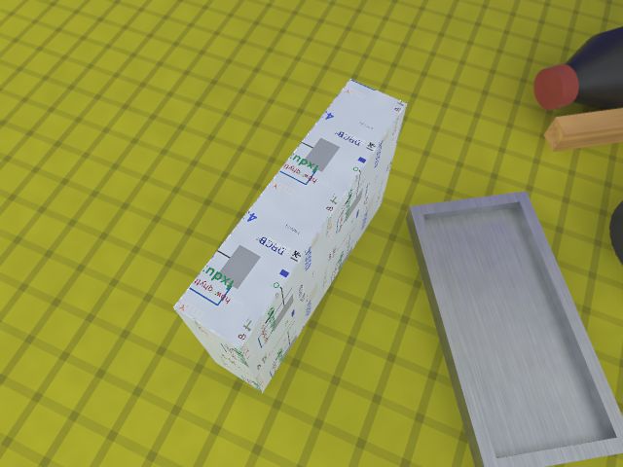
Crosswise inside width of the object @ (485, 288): 6.6 centimetres
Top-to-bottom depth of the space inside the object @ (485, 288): 0.8 centimetres
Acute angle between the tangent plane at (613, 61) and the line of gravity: 57°
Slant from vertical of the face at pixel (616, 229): 0°
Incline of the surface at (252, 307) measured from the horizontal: 0°
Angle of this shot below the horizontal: 62°
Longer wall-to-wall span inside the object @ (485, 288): 14.7 centimetres
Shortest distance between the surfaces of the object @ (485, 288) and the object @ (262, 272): 1.9 centimetres
